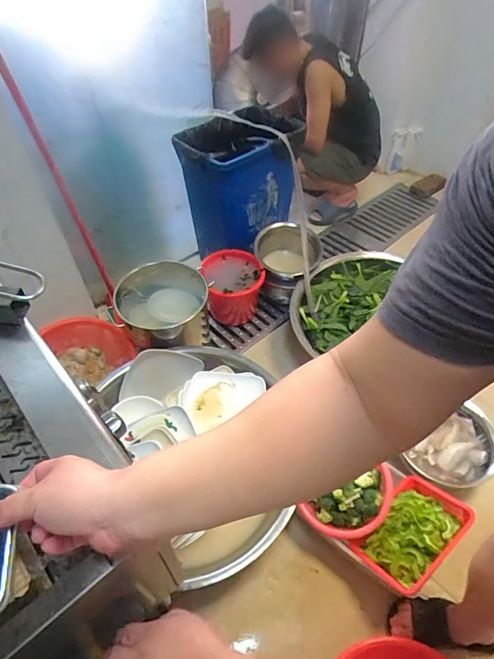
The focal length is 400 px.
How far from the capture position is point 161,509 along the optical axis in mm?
319

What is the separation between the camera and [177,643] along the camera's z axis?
0.418 meters

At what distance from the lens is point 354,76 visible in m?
1.863

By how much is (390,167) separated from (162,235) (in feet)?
5.074

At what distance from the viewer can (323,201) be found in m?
2.110

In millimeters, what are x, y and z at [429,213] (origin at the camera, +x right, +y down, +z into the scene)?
(1036, -661, 2274)

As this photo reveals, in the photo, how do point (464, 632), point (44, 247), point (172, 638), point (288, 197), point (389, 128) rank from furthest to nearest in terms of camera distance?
point (389, 128), point (288, 197), point (44, 247), point (464, 632), point (172, 638)

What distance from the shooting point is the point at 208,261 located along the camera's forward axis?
1.563 metres

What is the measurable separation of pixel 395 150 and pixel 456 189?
2.487 meters

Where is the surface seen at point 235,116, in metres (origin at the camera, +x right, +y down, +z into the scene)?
(-0.046, -0.824, 1.549)

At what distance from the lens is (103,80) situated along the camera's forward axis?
1.049 m

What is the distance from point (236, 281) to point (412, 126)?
171.9 centimetres

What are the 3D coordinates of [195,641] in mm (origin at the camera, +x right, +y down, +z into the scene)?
(-52, 321, 412)

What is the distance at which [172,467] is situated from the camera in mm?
325

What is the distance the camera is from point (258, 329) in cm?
165.8

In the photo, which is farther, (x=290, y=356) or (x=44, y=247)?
(x=290, y=356)

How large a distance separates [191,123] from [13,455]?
1.429m

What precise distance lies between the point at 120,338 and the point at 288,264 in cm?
78.7

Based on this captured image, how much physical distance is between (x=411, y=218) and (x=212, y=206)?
4.105 feet

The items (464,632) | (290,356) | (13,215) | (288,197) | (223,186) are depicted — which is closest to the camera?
(464,632)

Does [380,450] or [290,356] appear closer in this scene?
[380,450]

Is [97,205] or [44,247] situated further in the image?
[97,205]

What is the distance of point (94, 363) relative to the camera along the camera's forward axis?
1.453m
